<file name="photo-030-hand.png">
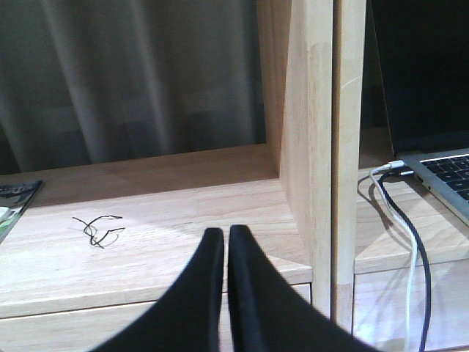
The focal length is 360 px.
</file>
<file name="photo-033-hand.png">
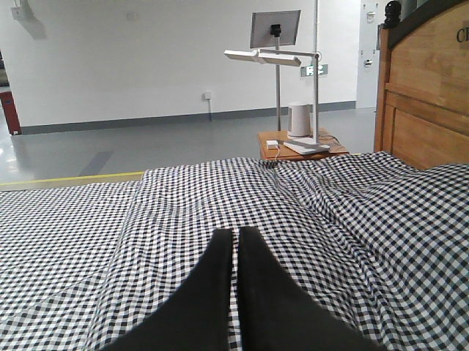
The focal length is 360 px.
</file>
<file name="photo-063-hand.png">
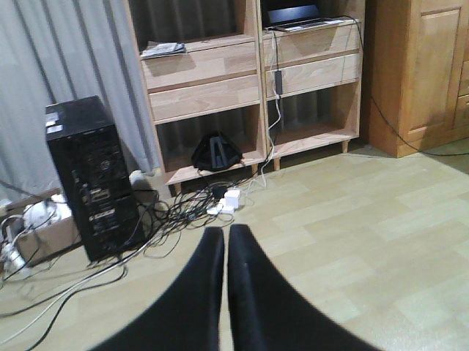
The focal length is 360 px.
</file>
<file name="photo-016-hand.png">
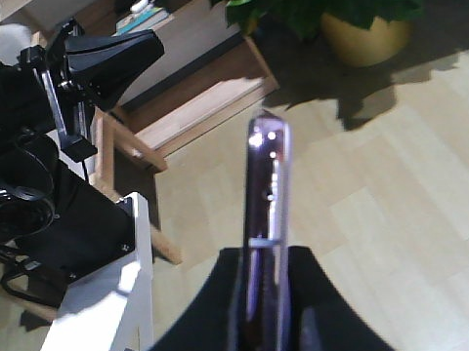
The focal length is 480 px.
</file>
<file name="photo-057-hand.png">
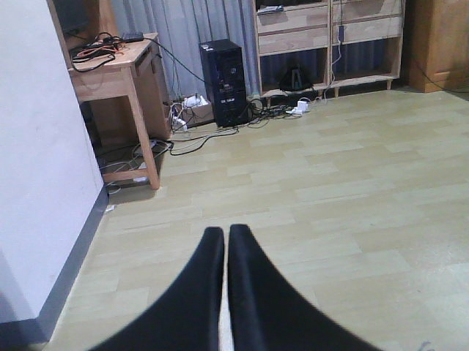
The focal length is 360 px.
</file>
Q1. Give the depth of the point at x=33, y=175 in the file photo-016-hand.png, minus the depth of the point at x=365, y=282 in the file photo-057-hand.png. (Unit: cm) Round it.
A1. -83

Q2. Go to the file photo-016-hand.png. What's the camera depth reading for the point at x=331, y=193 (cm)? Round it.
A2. 145

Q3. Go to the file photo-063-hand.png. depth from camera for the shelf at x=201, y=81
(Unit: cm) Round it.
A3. 175

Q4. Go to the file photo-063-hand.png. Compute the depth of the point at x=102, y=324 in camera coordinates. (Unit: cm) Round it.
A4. 128

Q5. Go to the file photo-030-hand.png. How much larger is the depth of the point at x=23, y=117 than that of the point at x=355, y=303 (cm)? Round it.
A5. 28

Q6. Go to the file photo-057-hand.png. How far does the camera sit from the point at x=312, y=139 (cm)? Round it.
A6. 243

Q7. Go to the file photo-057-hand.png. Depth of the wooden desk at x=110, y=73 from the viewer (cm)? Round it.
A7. 179

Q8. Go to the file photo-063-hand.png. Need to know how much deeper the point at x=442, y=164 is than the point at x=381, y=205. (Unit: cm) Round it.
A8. 27

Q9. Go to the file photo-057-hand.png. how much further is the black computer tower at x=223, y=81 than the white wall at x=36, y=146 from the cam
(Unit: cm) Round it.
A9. 135

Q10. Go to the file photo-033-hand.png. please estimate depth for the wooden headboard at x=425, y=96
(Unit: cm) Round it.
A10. 122

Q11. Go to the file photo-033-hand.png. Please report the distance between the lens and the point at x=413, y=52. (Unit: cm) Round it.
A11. 128

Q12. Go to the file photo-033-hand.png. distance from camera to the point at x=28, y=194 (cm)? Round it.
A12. 148

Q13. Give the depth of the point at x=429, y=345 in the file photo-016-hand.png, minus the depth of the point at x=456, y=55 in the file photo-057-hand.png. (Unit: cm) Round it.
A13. -177

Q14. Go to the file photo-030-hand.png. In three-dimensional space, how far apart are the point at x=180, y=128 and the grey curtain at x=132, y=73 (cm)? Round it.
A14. 13

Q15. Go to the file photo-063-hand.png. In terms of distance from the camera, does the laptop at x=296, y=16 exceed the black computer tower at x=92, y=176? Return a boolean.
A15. true

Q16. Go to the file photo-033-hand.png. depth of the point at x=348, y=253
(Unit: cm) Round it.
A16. 85

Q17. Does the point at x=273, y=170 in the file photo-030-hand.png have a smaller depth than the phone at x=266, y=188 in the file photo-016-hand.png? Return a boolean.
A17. false

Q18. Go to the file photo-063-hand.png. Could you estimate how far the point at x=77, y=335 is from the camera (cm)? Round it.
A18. 125

